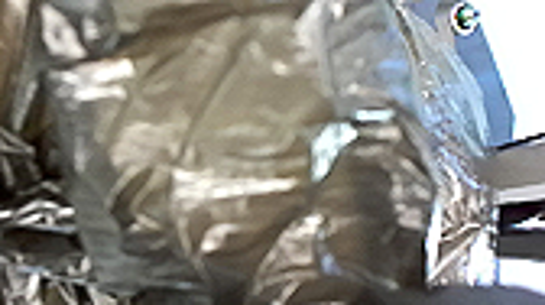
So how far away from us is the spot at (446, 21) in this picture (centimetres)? ~53.2 centimetres
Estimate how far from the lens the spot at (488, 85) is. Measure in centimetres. ~54.4 centimetres
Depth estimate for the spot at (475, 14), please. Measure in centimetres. ~53.5 centimetres
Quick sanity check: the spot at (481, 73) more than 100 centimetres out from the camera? no
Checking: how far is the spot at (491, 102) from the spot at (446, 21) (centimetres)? ~17.1 centimetres
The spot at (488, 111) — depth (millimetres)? ~538 millimetres
